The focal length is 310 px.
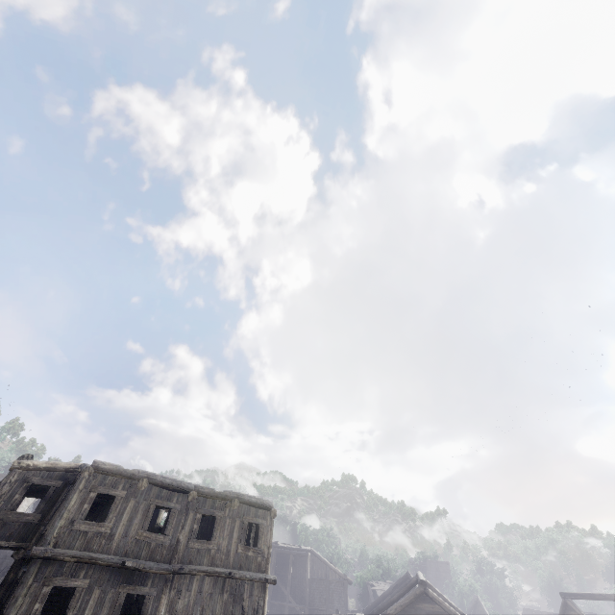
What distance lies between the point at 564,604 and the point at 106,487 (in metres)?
35.2

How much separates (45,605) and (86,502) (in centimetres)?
776

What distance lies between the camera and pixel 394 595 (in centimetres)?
2206

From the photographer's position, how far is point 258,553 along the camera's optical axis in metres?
14.5

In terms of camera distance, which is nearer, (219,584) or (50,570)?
(50,570)

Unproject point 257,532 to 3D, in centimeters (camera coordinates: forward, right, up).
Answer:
(1507, -247, -1104)

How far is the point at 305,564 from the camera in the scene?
138ft

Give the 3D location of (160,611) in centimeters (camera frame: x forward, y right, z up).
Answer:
(1143, -545, -1130)

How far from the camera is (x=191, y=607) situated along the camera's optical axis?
12.0 m

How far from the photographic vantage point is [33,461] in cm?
1307

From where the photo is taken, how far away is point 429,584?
72.5 ft

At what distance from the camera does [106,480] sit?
12516mm

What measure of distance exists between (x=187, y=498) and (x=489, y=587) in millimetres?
80081

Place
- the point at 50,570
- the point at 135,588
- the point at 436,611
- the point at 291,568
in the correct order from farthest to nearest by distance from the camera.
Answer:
the point at 291,568, the point at 436,611, the point at 135,588, the point at 50,570

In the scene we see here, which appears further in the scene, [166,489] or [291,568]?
[291,568]

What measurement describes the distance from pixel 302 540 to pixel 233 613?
79.7m

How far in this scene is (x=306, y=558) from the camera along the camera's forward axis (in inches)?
1671

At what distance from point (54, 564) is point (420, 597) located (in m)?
19.4

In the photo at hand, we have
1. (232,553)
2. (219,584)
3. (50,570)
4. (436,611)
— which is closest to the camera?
(50,570)

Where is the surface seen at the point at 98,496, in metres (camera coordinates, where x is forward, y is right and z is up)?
(15.39, -10.46, -9.45)

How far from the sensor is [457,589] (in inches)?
1897

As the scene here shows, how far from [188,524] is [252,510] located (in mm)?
3151

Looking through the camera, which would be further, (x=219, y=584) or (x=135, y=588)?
(x=219, y=584)
